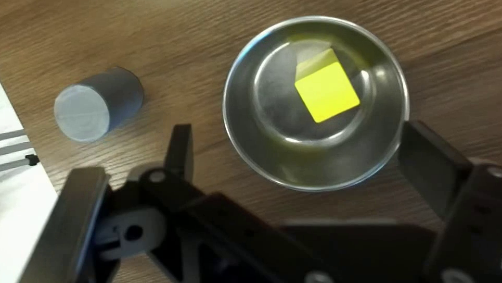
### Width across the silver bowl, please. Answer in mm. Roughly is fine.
122

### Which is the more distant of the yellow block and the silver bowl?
silver bowl

